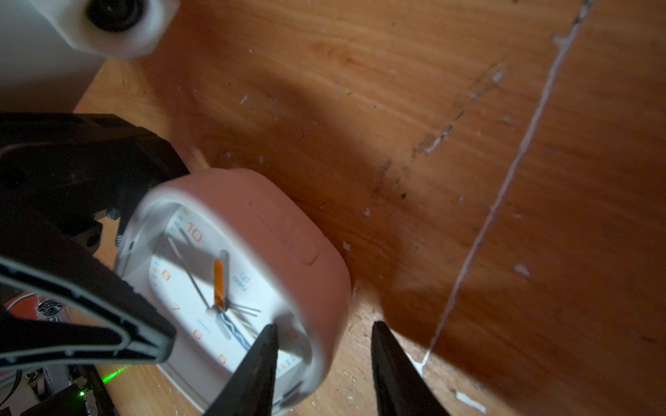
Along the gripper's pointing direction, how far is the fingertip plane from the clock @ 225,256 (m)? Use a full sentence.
The forward distance from the fingertips along the gripper's axis to the clock @ 225,256 is 0.022m.
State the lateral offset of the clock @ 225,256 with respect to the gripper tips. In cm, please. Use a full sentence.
In the left-right direction, the clock @ 225,256 is displaced from the claw by 4.7cm to the left.
